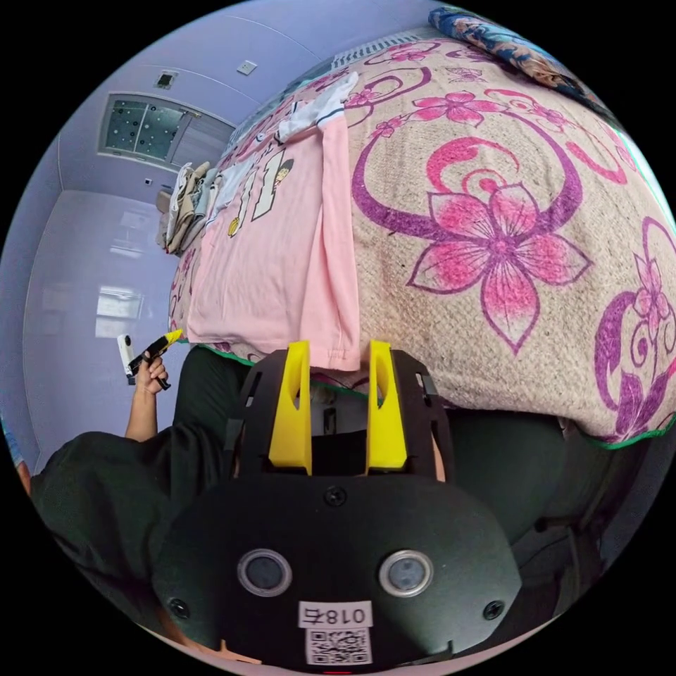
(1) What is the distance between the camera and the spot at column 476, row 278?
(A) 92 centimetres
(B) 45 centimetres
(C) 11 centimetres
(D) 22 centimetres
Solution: C
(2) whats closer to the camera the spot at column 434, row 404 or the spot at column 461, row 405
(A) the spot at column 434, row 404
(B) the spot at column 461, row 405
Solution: A
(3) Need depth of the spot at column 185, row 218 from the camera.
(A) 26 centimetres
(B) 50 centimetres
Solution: B
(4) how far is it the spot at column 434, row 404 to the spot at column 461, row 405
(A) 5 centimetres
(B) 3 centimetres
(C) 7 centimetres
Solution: C
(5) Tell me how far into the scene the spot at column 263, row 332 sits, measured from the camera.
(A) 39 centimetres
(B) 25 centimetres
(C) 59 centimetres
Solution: B
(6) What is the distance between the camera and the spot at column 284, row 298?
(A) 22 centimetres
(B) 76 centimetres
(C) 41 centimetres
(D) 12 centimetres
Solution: A
